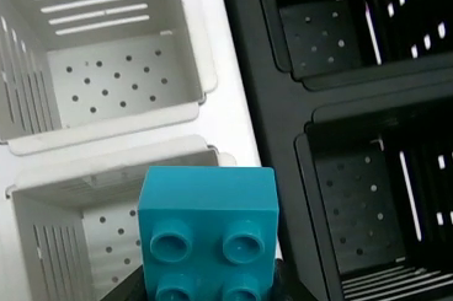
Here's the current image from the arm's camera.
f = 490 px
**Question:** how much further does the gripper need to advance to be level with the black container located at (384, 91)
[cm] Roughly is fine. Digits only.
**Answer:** 7

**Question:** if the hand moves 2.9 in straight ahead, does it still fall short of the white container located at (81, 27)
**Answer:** Yep.

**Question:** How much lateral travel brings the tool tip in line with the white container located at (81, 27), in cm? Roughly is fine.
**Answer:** 7 left

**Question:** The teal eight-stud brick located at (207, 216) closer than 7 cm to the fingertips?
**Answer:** Yep.

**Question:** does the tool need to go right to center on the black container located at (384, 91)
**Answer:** Yep.

